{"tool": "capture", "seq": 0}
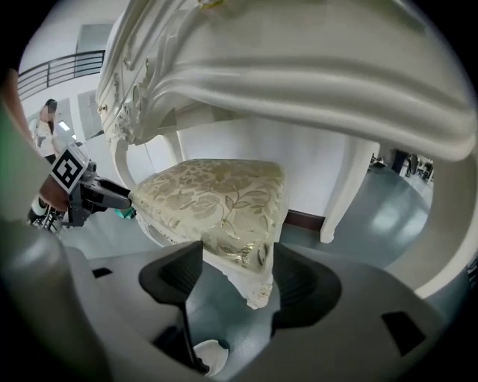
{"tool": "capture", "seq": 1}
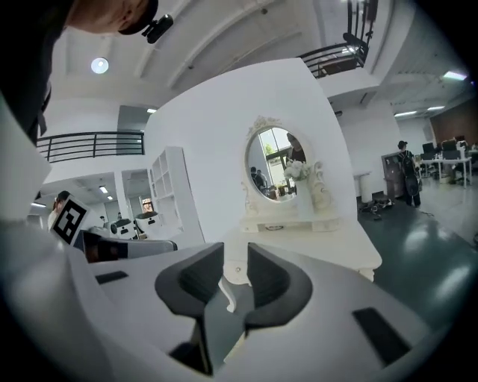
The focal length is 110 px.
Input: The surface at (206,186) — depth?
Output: about 48.6 in
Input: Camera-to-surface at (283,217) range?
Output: about 29.7 in
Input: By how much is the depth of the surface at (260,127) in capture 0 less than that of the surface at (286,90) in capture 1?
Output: 7.0 in
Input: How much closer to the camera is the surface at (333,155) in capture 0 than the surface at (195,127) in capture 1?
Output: 34.7 in
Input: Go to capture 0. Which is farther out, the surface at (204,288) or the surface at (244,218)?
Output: the surface at (204,288)
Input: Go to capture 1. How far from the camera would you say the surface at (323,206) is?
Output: about 23.9 in
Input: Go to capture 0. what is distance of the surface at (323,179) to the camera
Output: about 15.4 in
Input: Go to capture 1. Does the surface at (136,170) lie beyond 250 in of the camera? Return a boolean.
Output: false
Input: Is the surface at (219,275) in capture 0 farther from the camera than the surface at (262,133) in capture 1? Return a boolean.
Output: false
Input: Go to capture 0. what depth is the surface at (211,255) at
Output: about 3.7 in
